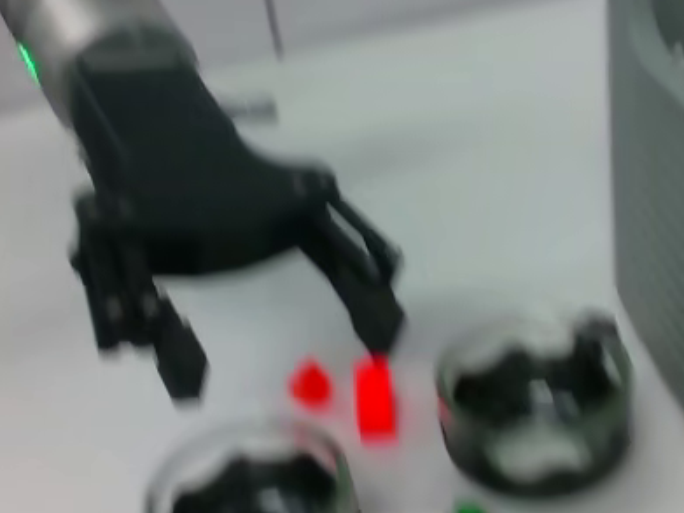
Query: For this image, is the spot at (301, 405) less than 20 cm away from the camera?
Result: no
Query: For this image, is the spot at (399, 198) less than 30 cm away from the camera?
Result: no
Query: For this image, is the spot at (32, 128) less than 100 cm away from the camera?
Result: yes
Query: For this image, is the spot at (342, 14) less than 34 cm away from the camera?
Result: no
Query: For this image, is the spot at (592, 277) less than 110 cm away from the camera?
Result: yes
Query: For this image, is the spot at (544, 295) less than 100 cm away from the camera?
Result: yes
